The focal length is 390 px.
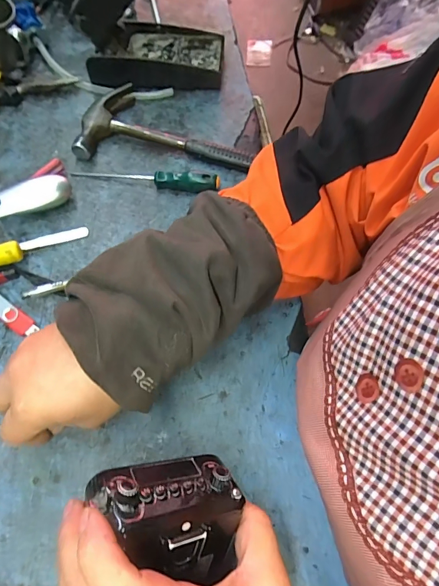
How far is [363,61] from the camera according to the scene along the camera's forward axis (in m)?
1.445

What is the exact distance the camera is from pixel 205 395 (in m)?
0.346

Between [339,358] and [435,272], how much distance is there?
0.074 metres

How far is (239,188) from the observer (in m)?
0.342

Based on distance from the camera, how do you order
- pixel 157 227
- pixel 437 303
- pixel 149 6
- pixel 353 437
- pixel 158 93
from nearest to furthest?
pixel 437 303 < pixel 353 437 < pixel 157 227 < pixel 158 93 < pixel 149 6

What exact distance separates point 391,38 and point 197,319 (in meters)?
1.531

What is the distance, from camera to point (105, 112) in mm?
466

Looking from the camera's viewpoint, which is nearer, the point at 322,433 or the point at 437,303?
the point at 437,303

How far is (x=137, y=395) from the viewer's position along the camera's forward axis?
0.842 feet

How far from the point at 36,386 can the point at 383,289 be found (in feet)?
0.749

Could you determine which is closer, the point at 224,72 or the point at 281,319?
the point at 281,319

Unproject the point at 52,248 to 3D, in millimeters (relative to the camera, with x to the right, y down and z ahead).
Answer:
(-176, -45, 405)

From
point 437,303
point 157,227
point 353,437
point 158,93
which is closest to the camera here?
point 437,303

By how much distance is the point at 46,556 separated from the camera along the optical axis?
0.923 ft

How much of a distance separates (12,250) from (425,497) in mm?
379

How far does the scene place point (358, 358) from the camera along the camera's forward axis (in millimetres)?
236

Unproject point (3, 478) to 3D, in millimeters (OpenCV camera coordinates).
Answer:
(-186, 160, 304)

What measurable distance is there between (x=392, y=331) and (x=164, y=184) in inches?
12.03

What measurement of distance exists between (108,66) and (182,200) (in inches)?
7.61

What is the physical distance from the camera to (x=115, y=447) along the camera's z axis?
322 millimetres

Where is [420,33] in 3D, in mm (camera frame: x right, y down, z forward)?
(621, -798, 1414)

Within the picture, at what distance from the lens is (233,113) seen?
0.497m

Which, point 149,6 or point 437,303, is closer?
point 437,303
